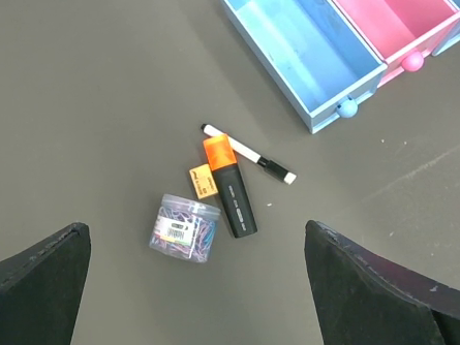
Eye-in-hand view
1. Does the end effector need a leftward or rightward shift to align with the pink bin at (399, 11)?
right
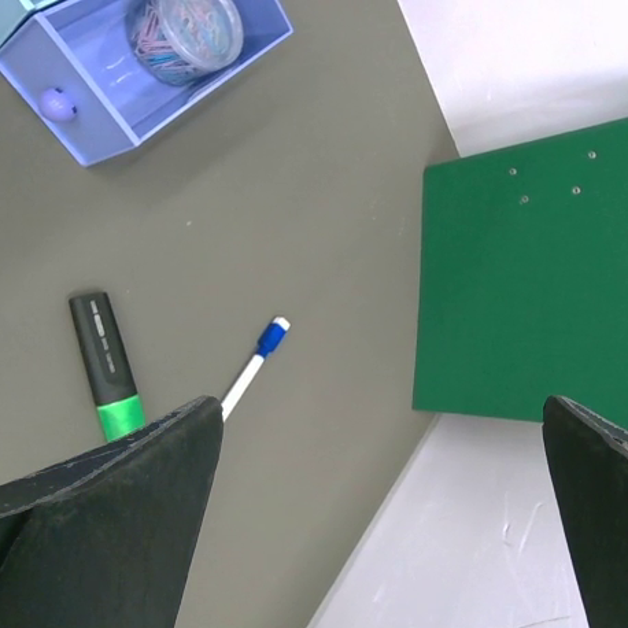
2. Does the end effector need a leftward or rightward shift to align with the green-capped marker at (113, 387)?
left
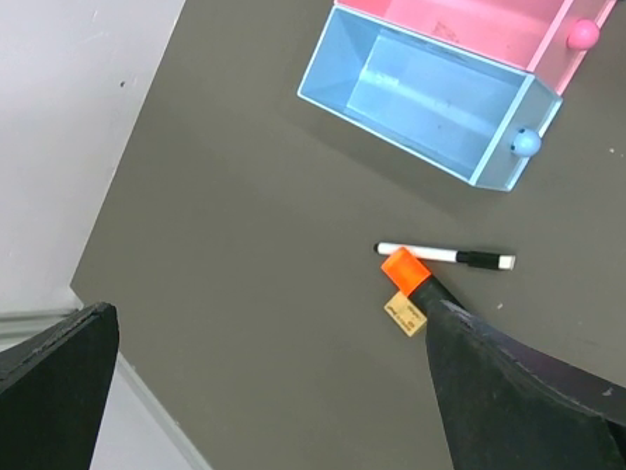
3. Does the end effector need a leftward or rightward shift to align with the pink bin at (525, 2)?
right
